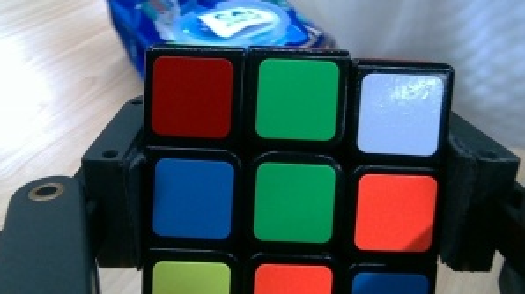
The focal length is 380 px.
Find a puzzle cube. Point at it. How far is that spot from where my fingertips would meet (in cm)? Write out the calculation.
Where the fingertips would meet: at (273, 134), depth ≈ 11.2 cm
Puzzle cube: at (295, 183), depth ≈ 7.7 cm
Ahead = object depth - fingertip depth = 7.7 - 11.2 = -3.5 cm
Right of the fingertips ≈ 0.1 cm
Down from the fingertips ≈ 0.8 cm
Straight-line distance = √(ahead² + right² + down²) = √((-3.5)² + 0.1² + 0.8²) = 3.6 cm
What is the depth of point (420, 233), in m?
0.077
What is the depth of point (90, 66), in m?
0.311
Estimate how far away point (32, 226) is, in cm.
6.1
